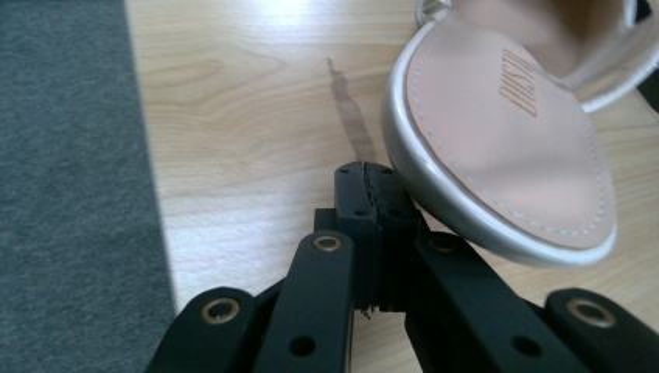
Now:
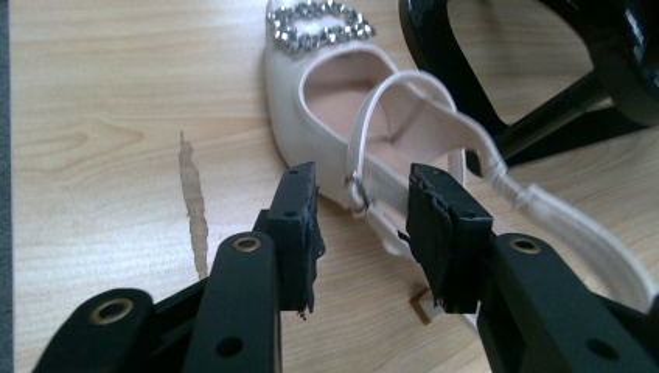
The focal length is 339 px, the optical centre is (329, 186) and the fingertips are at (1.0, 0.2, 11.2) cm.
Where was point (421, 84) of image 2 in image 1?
out of view
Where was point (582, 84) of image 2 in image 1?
out of view
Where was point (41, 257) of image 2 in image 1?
[193, 211]
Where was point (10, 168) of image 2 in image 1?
[139, 100]
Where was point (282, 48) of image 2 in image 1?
out of view
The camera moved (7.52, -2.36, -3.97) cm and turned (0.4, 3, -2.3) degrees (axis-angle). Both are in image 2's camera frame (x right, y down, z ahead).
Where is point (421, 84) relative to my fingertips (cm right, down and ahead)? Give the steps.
In image 1: out of view, so can't triangulate
Depth ≈ 16.7 cm
Right of the camera = (x - centre x) · depth / focal length = (421 - 329) · 16.7 / 339 = 4.5 cm
Down from the camera = (y - centre y) · depth / focal length = (84 - 186) · 16.7 / 339 = -5.0 cm
From the fingertips = (right, down, depth) - fingertips = (4.5, -5.0, 16.7) - (1.0, 0.2, 11.2) = (3.5, -5.2, 5.5) cm
Would closing now pinch that exact spot? no
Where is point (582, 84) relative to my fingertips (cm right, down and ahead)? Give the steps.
In image 1: out of view, so can't triangulate
Depth ≈ 16.9 cm
Right of the camera = (x - centre x) · depth / focal length = (582 - 329) · 16.9 / 339 = 12.6 cm
Down from the camera = (y - centre y) · depth / focal length = (84 - 186) · 16.9 / 339 = -5.1 cm
From the fingertips = (right, down, depth) - fingertips = (12.6, -5.1, 16.9) - (1.0, 0.2, 11.2) = (11.6, -5.3, 5.7) cm
Would closing now pinch that exact spot? no
